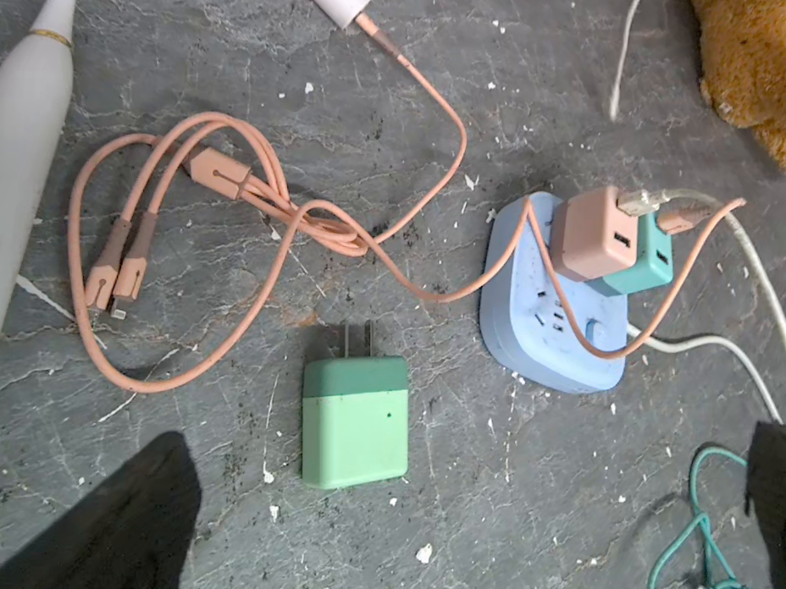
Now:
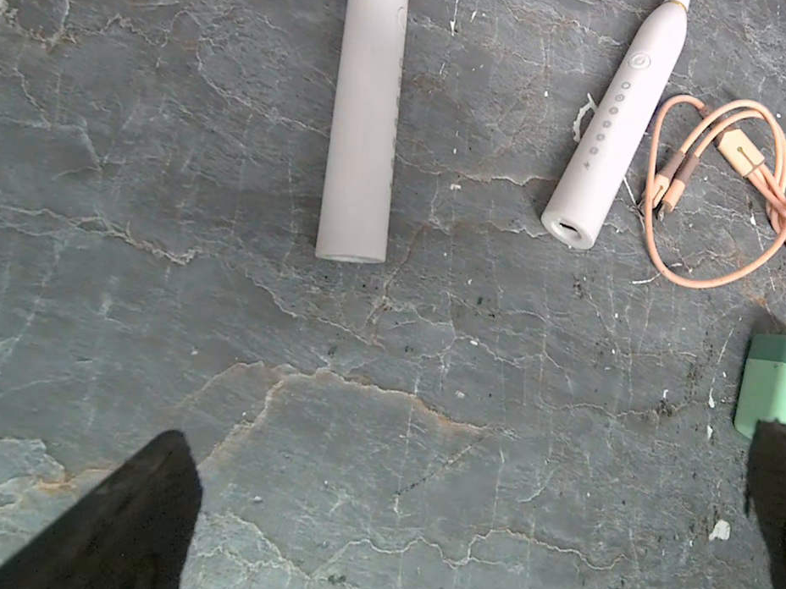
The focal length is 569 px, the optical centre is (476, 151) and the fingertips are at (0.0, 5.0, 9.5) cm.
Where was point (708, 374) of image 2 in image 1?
[255, 449]
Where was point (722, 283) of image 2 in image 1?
[235, 342]
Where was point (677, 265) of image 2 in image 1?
[166, 359]
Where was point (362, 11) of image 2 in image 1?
out of view
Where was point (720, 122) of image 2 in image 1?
[174, 153]
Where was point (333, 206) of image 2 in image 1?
out of view
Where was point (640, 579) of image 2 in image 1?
out of view
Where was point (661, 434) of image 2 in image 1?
[202, 568]
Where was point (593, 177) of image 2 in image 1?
out of view
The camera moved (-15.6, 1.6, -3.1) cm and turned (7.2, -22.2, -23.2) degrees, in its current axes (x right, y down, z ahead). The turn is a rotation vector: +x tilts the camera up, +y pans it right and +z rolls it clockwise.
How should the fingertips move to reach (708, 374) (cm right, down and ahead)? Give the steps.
In image 1: (255, 449)
Lens distortion: small
With the camera's turn undone = (255, 449) rotated by (-7.2, 22.2, 23.2) degrees = (367, 440)
Shift in x = 367 − 708 = -341 px
Pixels from centre = 367 − 476 = -109 px
Depth = (focal length × move right − pixels from centre × move ahead) / shift = (569 × (-15.6) − (-109) × (-3.1)) / (-341) = (-8876.4 − 337.9) / (-341) = -9214.3 / (-341) = 27.0 cm
Right of the camera ≈ 11.0 cm
Down from the camera ≈ 10.0 cm
Offset = (right, down, depth) − fingertips = (11.0, 10.0, 27.0) − (0.0, 5.0, 9.5) = (11.0, 5.0, 17.5) cm
Would the fingertips close on that exact spot? no
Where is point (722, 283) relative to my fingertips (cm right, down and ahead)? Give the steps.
In image 1: (235, 342)
Lens distortion: small
With the camera's turn undone = (235, 342) rotated by (-7.2, 22.2, 23.2) degrees = (394, 337)
Shift in x = 394 − 722 = -328 px
Pixels from centre = 394 − 476 = -82 px
Depth = (focal length × move right − pixels from centre × move ahead) / shift = (569 × (-15.6) − (-82) × (-3.1)) / (-328) = (-8876.4 − 254.2) / (-328) = -9130.6 / (-328) = 27.8 cm
Right of the camera ≈ 12.0 cm
Down from the camera ≈ 6.1 cm
Offset = (right, down, depth) − fingertips = (12.0, 6.1, 27.8) − (0.0, 5.0, 9.5) = (12.0, 1.1, 18.3) cm
Would the fingertips close on that exact spot? no
